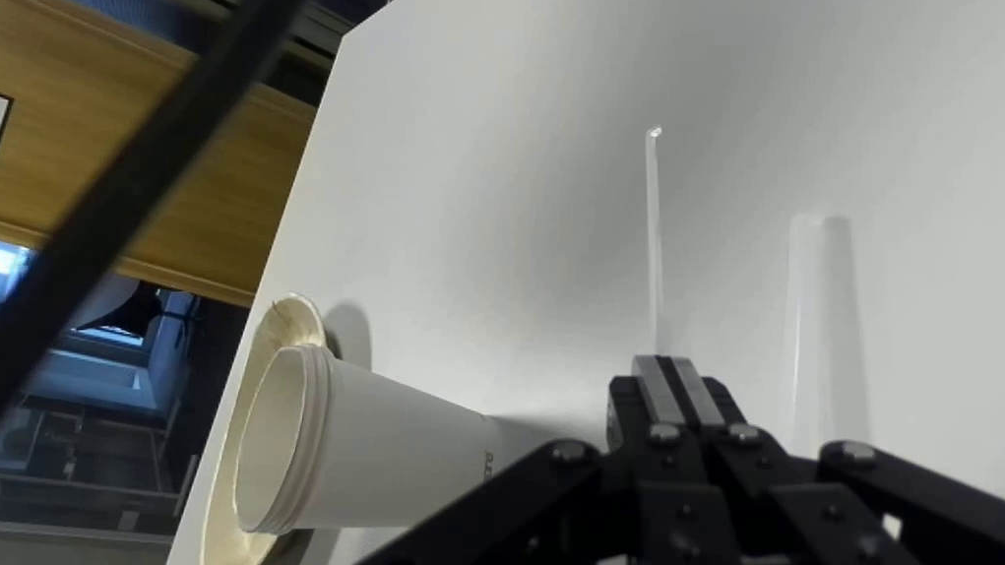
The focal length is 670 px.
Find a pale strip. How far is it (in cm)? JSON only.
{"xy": [812, 331], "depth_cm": 20.2}
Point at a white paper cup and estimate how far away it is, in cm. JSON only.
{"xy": [395, 448], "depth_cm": 27.2}
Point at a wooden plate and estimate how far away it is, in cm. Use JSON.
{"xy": [224, 546], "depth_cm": 56.8}
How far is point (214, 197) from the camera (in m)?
3.24
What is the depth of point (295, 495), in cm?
24.8
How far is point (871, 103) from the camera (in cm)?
20.7
